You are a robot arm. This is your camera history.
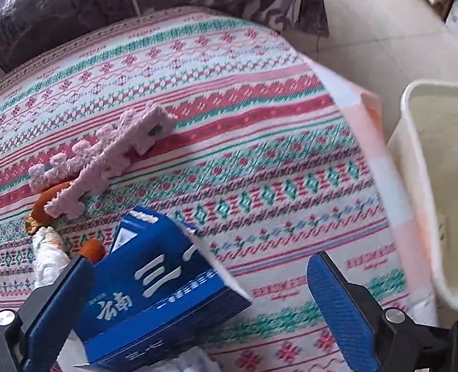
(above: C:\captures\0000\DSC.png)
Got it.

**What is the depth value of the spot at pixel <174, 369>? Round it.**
15 cm.

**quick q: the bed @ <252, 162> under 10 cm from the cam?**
No.

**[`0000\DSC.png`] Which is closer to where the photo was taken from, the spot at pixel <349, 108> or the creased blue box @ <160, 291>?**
The creased blue box @ <160, 291>, I think.

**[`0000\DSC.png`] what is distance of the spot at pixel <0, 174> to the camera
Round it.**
26 cm or so.

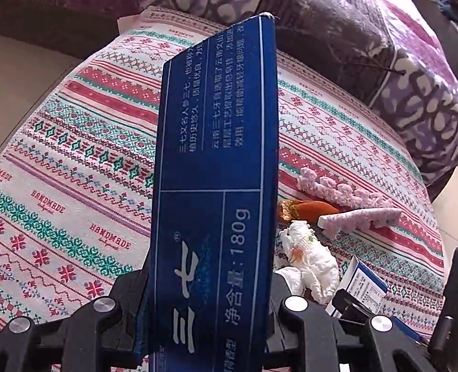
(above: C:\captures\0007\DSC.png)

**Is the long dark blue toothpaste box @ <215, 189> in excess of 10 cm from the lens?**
No.

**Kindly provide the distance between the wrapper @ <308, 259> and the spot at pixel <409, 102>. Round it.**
Estimated: 41 cm.

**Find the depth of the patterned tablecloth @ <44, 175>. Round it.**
24 cm, roughly.

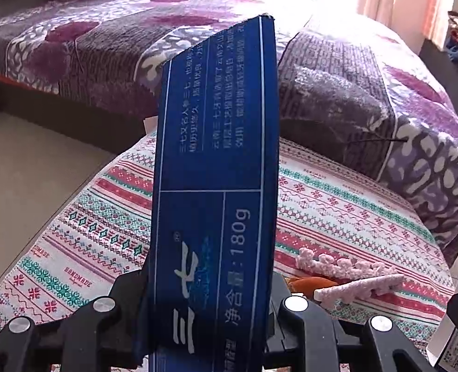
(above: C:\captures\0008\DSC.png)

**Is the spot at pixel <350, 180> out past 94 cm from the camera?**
No.

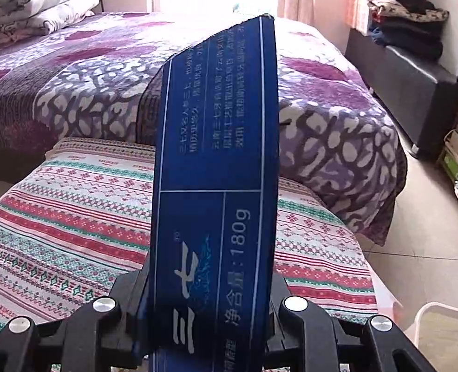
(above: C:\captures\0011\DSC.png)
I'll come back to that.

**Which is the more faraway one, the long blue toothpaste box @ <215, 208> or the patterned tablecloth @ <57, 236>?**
The patterned tablecloth is more distant.

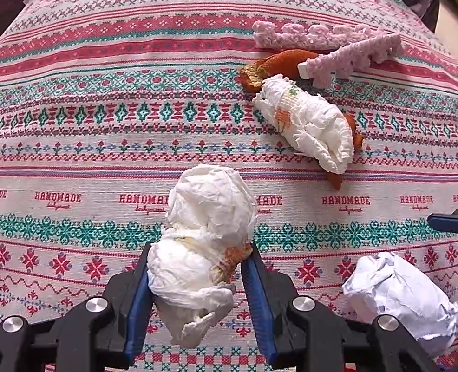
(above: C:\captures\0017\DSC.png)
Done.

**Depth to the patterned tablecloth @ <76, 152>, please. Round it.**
It's roughly 19 cm from the lens.

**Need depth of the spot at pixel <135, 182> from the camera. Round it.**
It's roughly 19 cm from the lens.

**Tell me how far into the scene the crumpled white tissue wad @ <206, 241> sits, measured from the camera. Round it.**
I'd estimate 9 cm.

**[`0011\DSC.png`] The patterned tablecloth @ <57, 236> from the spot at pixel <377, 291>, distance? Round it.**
Somewhere around 45 cm.

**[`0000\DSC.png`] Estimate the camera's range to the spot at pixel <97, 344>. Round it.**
About 15 cm from the camera.

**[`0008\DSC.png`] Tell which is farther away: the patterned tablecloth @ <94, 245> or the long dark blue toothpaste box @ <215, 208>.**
The patterned tablecloth is further away.

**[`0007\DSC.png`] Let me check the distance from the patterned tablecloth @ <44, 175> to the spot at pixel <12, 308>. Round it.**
The distance is about 13 cm.

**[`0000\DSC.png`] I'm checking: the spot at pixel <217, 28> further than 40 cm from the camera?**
No.

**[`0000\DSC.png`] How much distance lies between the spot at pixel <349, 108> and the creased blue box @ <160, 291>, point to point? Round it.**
Somewhere around 21 cm.

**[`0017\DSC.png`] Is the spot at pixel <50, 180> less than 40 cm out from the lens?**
Yes.

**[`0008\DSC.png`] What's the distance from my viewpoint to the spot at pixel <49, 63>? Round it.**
63 cm from the camera.

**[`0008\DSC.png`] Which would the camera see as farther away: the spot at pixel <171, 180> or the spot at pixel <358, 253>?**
The spot at pixel <358, 253>, by depth.

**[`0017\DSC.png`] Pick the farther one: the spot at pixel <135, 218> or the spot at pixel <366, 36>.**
Farther: the spot at pixel <366, 36>

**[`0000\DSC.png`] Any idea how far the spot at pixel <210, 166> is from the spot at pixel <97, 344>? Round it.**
About 16 cm apart.

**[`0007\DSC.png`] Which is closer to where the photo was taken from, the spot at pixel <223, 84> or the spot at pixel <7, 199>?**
The spot at pixel <223, 84> is closer.

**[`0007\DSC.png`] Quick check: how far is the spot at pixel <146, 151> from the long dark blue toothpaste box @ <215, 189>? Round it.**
Best guess: 22 cm.

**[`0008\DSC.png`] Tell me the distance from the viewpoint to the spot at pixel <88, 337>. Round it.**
Its depth is about 6 cm.

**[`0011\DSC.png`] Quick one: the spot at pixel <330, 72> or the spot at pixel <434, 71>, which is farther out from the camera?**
My answer is the spot at pixel <434, 71>.

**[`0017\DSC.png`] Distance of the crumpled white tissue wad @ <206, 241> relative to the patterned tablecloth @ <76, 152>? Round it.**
That's roughly 15 cm.

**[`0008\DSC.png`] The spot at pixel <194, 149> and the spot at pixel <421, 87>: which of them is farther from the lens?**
The spot at pixel <421, 87> is further.

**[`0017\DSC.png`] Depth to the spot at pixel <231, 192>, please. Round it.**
10 cm.

